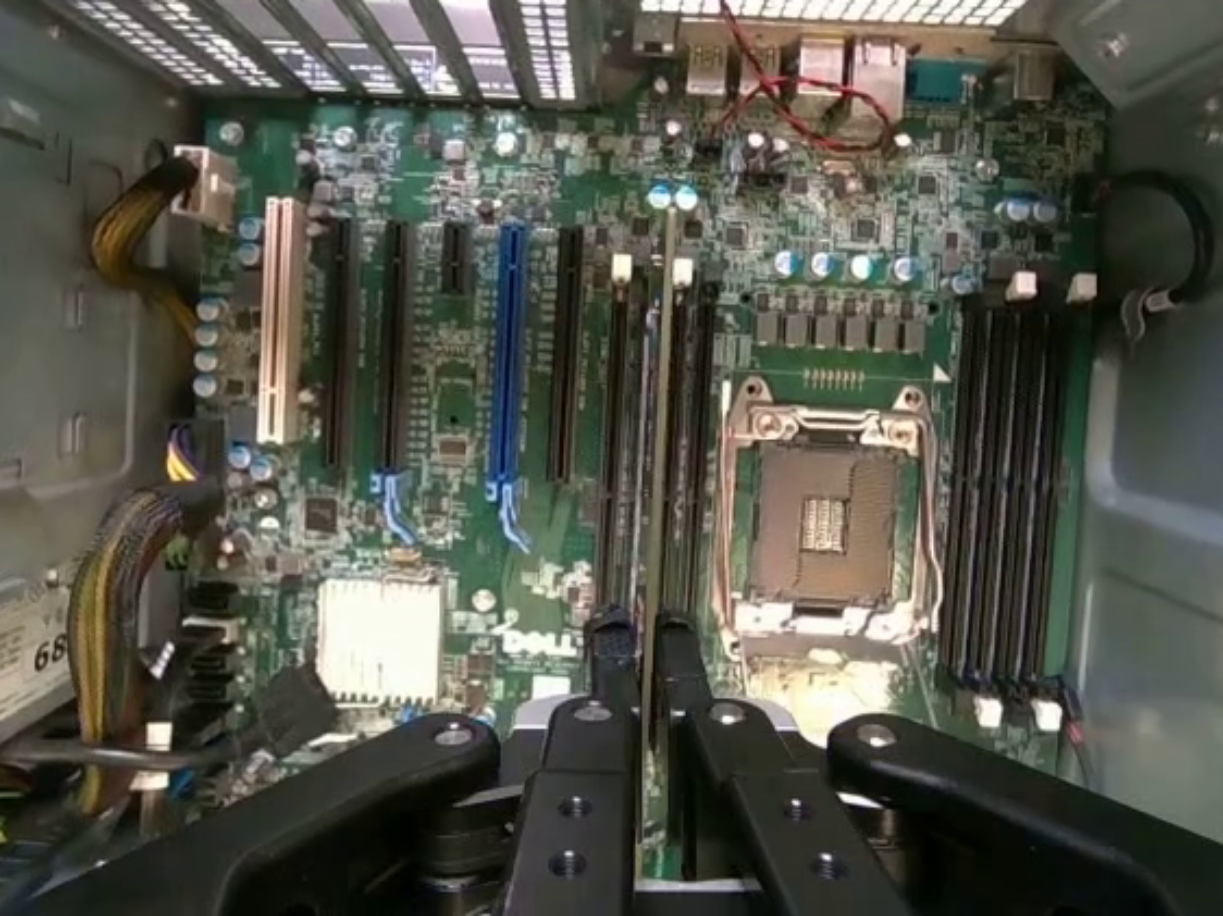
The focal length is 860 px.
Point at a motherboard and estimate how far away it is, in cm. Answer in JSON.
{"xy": [538, 366], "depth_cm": 31.0}
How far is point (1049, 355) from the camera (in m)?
0.301
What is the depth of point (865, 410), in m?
0.305
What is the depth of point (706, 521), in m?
0.308
